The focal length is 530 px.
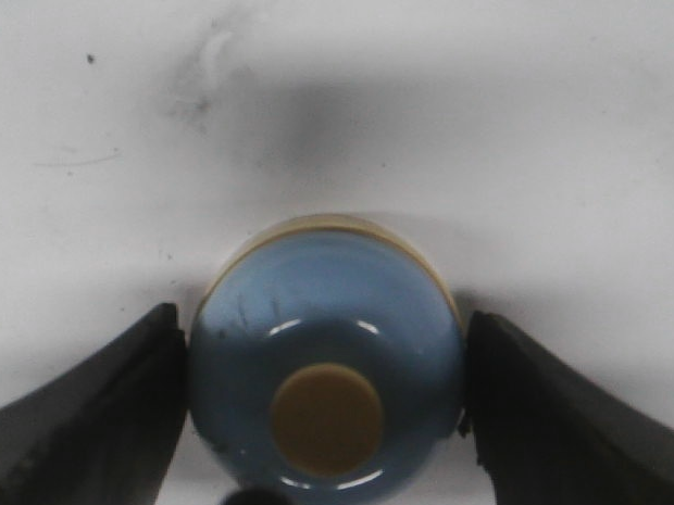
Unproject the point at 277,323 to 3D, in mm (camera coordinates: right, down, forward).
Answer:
(-11, 13, 96)

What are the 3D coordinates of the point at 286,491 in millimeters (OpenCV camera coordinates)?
(-9, 44, 100)

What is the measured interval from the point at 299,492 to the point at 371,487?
0.013 metres

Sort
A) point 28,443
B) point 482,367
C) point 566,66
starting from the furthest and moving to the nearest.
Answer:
point 566,66 → point 482,367 → point 28,443

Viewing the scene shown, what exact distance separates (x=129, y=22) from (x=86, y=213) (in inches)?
1.85

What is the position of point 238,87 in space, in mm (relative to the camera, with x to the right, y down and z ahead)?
(-24, -40, 128)

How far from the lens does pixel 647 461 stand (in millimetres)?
68

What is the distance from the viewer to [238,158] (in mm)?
130

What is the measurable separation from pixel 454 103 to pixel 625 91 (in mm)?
42

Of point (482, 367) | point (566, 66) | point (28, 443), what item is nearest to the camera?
point (28, 443)

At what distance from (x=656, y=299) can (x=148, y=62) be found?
14.0 centimetres

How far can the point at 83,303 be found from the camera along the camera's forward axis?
134mm

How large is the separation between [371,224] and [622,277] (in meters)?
0.066

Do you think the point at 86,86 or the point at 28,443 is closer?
the point at 28,443

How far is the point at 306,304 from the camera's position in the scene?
96 mm

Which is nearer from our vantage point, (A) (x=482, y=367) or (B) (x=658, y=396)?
(A) (x=482, y=367)

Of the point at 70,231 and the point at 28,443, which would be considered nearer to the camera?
the point at 28,443

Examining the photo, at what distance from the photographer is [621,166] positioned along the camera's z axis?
5.28 inches

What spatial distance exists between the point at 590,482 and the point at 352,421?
37 mm

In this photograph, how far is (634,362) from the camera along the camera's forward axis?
141 mm

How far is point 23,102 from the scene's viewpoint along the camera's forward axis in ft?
0.415

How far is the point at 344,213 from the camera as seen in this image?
133 mm

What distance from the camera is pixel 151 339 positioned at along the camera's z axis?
98 mm
